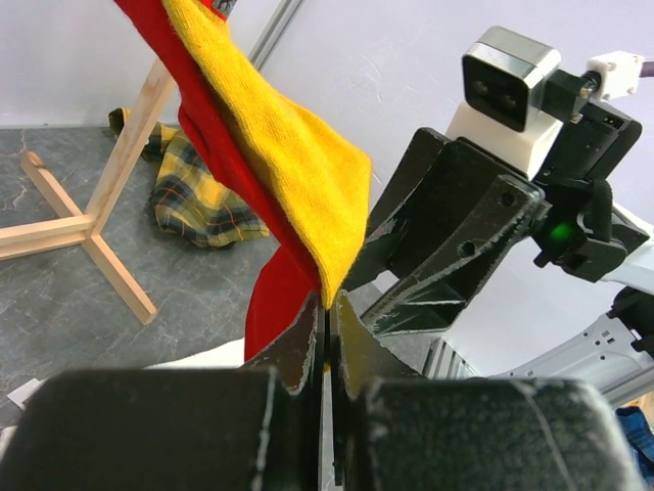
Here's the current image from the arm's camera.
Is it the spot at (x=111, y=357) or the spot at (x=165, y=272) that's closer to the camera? the spot at (x=111, y=357)
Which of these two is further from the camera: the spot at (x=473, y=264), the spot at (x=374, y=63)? the spot at (x=374, y=63)
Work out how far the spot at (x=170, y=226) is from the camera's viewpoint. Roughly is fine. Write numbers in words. five hundred forty-eight millimetres
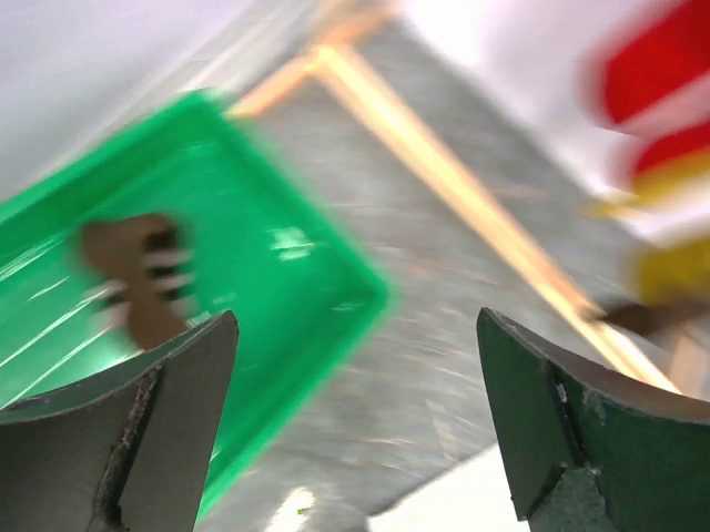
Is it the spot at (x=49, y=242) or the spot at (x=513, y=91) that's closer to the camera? the spot at (x=49, y=242)
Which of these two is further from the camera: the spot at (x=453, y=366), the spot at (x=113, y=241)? the spot at (x=453, y=366)
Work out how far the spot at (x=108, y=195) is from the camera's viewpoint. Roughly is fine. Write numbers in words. three hundred sixty-six millimetres
